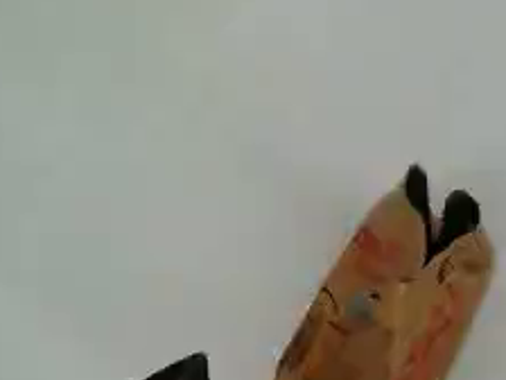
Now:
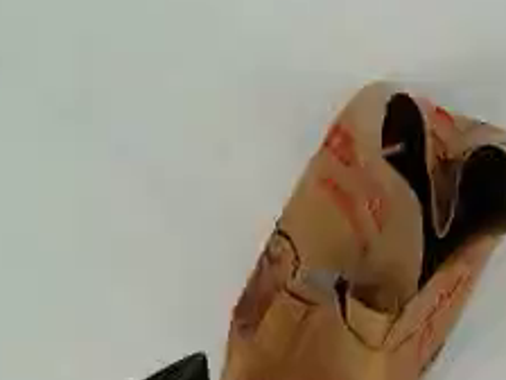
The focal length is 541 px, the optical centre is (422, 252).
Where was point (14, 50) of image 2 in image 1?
[139, 179]
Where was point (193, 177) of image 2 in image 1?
[253, 267]
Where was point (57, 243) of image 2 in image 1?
[142, 317]
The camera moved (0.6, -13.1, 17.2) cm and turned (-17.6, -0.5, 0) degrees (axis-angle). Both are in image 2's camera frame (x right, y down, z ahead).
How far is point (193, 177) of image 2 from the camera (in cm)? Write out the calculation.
Same point in image 1: (253, 267)
Lens distortion: small
Corrected for the turn = (253, 267) rotated by (17.6, 0.5, 0) degrees = (252, 97)
Shift in y = 97 - 177 = -80 px
Pixels from centre = 97 - 252 = -155 px
Depth = (focal length × move down - pixels from centre × move ahead) / shift = (541 × (-13.1) - (-155) × 17.2) / (-80) = (-7087.1 - (-2666)) / (-80) = -4421.1 / (-80) = 55.3 cm
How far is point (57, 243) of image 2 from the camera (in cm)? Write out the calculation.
Same point in image 1: (142, 317)
Lens distortion: small
Corrected for the turn = (142, 317) rotated by (17.6, 0.5, 0) degrees = (145, 149)
Shift in y = 149 - 243 = -94 px
Pixels from centre = 149 - 252 = -103 px
Depth = (focal length × move down - pixels from centre × move ahead) / shift = (541 × (-13.1) - (-103) × 17.2) / (-94) = (-7087.1 - (-1771.6)) / (-94) = -5315.5 / (-94) = 56.5 cm
